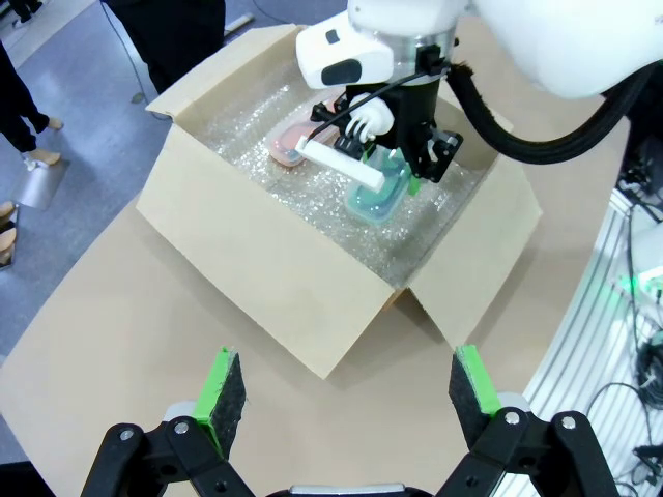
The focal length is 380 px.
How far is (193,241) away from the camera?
0.44 metres

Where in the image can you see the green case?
(373, 199)

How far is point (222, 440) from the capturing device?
10.1cm

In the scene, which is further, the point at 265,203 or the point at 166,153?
the point at 166,153

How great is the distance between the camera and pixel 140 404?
0.41 m

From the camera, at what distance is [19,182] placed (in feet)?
4.88

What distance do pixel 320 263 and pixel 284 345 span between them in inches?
4.07

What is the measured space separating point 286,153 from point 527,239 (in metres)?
0.35

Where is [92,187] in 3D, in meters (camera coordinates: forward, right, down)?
(1.493, -1.116, -0.310)

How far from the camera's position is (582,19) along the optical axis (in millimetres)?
137

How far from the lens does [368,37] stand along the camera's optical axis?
0.26 metres

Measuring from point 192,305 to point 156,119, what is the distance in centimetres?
155.1

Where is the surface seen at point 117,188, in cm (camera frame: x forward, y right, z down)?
(149.5, -96.8, -29.6)

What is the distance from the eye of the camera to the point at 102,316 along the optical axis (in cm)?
44.1

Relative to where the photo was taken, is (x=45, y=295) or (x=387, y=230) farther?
(x=45, y=295)

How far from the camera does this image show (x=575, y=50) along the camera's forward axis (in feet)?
0.51

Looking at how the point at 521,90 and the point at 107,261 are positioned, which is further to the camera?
the point at 521,90

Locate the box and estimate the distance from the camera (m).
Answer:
[270, 258], 0.402 m

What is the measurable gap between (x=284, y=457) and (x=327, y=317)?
0.588 feet

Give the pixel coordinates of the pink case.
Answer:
(290, 146)
